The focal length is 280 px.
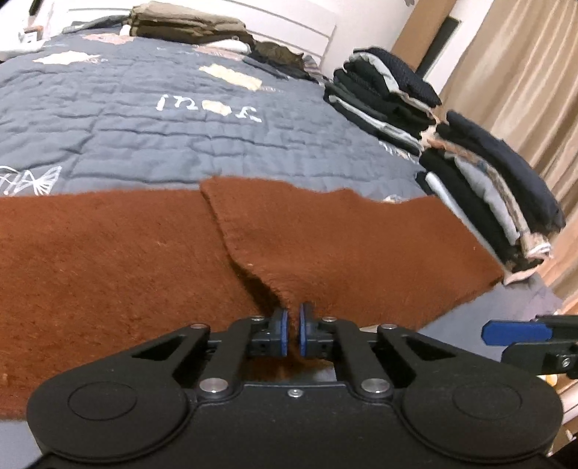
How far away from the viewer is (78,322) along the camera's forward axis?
4.42 inches

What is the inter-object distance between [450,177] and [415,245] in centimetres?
32.5

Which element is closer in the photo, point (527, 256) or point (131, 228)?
point (131, 228)

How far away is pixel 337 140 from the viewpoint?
21.87 inches

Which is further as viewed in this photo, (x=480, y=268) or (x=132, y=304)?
(x=480, y=268)

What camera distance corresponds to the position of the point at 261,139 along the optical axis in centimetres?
41.5

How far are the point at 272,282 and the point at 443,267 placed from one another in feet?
0.723

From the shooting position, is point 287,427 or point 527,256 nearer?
point 287,427

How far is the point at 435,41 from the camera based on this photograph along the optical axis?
139.9 centimetres

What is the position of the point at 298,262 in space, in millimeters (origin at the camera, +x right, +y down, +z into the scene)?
(7, 21, 207)

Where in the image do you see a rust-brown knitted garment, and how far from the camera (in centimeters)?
[139,262], 15.9 centimeters

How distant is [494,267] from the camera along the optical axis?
1.043ft

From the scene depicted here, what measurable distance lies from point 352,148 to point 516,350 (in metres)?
0.519

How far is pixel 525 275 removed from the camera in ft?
1.331

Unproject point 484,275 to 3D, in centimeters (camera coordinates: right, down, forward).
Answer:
(26.7, 5.5, 30.5)

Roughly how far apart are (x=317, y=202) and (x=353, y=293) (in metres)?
0.115

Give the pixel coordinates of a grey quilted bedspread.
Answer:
(139,118)

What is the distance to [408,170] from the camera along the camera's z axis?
62.6 cm

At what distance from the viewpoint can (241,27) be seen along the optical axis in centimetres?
117.4
